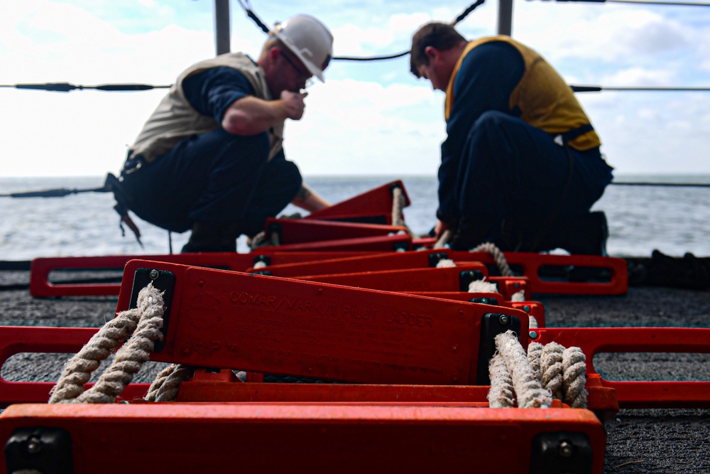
[INFO] the crouching man in white hard hat seen at (x=228, y=141) depth: 2.03 meters
[INFO] the white hard hat seen at (x=307, y=42) depth: 2.31 meters
[INFO] the man in yellow and blue shirt seen at (x=510, y=146) depth: 1.96 meters
[INFO] the point at (x=377, y=367) depth: 1.06 meters
[INFO] the work boot seen at (x=561, y=235) depth: 2.18 meters
[INFO] the point at (x=446, y=308) depth: 1.06 meters
[INFO] proximity winner the point at (x=356, y=372) vs the point at (x=558, y=233): the point at (x=356, y=372)
[INFO] Distance (the white hard hat seen at (x=307, y=42), the crouching man in white hard hat seen at (x=228, y=141)): 0.52 meters
